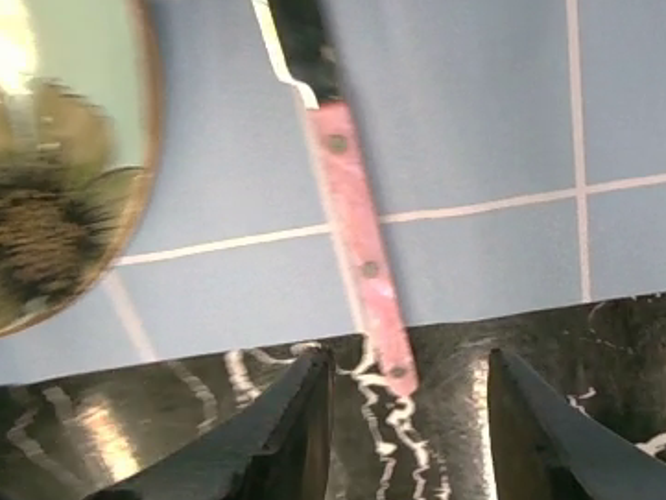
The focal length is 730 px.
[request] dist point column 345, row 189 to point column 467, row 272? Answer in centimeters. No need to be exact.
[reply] It's about 5 cm.
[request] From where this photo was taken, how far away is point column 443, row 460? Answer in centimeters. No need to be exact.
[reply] 30 cm, roughly.
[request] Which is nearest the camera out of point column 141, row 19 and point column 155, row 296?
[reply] Point column 141, row 19, it seems.
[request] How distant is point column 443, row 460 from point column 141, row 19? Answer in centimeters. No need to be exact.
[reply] 21 cm or so.
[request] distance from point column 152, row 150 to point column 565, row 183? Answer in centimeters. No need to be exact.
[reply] That's roughly 13 cm.
